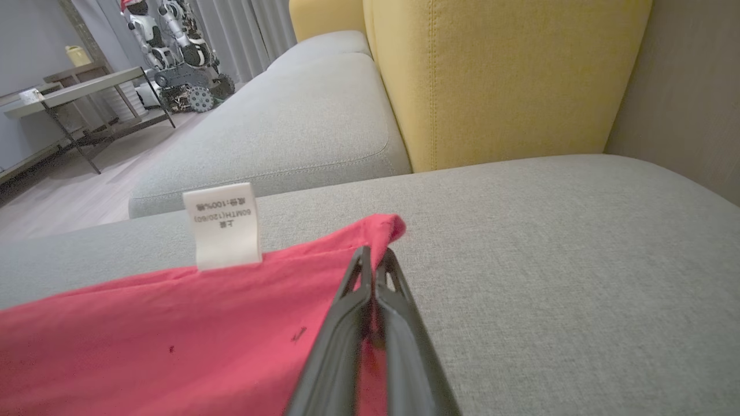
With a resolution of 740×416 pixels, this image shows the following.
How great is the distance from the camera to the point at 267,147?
1.786 ft

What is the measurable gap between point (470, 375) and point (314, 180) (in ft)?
1.38

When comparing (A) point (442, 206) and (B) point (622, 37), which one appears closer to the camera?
(A) point (442, 206)

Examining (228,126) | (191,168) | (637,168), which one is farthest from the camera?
(228,126)

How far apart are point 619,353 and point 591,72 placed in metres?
0.39

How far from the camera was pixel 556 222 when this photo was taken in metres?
0.24

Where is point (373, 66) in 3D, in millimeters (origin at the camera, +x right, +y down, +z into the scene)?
(6, -649, 1112)

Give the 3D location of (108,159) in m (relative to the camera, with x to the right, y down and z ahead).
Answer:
(-1.795, -0.498, 1.880)

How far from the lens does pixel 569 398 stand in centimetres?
14.2

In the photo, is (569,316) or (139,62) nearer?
(569,316)

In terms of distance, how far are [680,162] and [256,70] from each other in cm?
367.9

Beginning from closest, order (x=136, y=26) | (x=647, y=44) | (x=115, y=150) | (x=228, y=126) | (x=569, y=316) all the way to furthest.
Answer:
1. (x=569, y=316)
2. (x=647, y=44)
3. (x=228, y=126)
4. (x=115, y=150)
5. (x=136, y=26)

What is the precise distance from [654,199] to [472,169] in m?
0.18

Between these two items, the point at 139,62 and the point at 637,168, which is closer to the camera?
the point at 637,168

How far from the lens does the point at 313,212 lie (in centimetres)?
30.8

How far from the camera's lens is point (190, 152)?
587 mm

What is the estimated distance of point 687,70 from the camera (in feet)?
1.06

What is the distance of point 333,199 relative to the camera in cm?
33.4

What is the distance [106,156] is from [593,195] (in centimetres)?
269.8

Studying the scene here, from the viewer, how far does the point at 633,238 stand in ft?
0.71

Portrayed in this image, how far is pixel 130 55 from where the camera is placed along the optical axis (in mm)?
2899

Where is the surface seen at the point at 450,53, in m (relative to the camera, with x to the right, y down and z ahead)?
(0.101, -0.230, 0.362)

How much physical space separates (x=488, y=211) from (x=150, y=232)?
381mm
